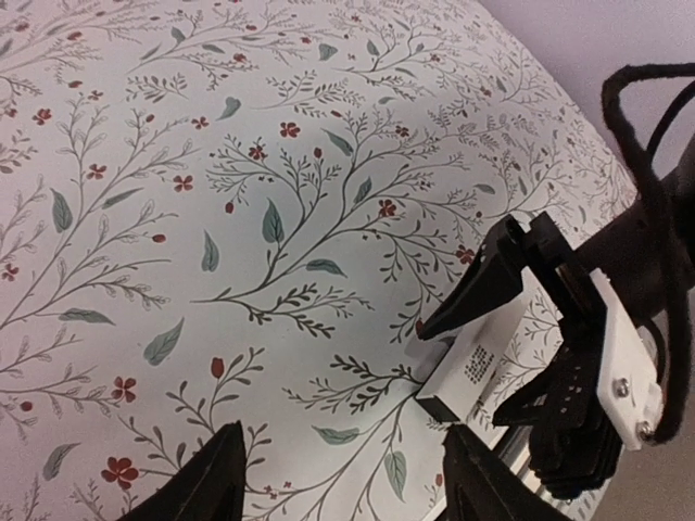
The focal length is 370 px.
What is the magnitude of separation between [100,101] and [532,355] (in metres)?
0.40

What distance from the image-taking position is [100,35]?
0.25m

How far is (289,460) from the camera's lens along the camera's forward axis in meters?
0.18

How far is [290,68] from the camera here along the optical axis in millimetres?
300

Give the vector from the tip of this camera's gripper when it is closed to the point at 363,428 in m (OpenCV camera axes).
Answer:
(0.011, 0.051, 0.110)

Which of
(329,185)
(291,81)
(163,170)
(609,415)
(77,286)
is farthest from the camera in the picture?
(291,81)

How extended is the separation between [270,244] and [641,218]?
211 mm

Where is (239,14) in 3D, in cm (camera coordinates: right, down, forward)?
(-10.7, -24.4, 31.2)

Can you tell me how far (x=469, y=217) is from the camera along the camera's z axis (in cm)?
30.2

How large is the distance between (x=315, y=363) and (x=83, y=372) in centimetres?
13.4

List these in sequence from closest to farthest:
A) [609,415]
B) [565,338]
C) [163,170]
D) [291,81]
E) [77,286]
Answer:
[609,415]
[565,338]
[77,286]
[163,170]
[291,81]

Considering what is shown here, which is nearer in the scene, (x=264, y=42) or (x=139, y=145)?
(x=139, y=145)

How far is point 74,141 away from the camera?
8.06 inches

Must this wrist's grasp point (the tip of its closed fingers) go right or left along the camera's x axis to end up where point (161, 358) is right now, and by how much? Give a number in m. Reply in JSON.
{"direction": "left", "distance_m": 0.100}

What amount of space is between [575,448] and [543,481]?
0.02 meters

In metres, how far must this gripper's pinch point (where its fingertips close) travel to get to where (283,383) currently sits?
0.11

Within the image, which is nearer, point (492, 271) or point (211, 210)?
point (492, 271)

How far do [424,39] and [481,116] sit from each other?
0.13 m

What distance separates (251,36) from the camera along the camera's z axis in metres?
0.30

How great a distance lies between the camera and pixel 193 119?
24.5 centimetres

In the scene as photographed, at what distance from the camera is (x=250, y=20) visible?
1.030ft

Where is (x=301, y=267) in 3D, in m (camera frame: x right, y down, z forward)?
(-0.027, 0.008, 0.231)

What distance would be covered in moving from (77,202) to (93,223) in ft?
0.07

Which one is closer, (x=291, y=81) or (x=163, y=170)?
(x=163, y=170)

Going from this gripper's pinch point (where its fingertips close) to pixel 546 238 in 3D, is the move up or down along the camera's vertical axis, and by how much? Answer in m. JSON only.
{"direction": "up", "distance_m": 0.060}

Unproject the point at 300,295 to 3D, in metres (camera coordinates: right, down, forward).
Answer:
(-0.027, 0.025, 0.223)

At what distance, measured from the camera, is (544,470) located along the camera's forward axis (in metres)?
0.10
